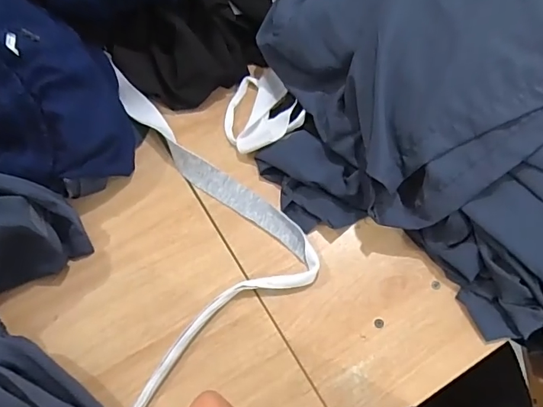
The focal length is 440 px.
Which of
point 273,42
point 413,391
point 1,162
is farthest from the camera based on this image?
point 273,42

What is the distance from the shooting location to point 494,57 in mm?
382

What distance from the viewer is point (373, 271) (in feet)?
1.399

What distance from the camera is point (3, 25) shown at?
0.436 m

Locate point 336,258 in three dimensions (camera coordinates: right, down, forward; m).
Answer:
(0.064, 0.054, 0.434)

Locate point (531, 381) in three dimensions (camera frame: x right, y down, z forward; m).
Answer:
(0.510, 0.349, 0.868)

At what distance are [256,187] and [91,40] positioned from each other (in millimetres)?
267

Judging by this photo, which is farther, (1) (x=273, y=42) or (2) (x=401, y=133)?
(1) (x=273, y=42)

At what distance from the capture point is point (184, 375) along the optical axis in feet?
1.292

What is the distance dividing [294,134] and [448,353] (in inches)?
10.15

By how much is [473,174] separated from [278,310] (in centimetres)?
21.5

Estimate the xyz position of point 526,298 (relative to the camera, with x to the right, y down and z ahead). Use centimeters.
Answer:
(22.3, 8.3, 38.7)

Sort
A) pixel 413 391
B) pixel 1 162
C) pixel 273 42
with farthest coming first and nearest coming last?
pixel 273 42 > pixel 1 162 > pixel 413 391

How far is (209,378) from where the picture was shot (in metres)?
0.393

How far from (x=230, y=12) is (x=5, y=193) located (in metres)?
0.312

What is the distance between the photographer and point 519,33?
0.382 metres

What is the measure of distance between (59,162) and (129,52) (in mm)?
178

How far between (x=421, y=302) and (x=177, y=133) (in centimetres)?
32.0

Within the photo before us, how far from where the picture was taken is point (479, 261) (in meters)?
0.396

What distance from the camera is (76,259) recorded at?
44.7 cm

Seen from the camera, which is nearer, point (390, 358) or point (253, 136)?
point (390, 358)

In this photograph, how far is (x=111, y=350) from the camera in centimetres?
41.3

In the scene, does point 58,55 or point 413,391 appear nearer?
point 413,391
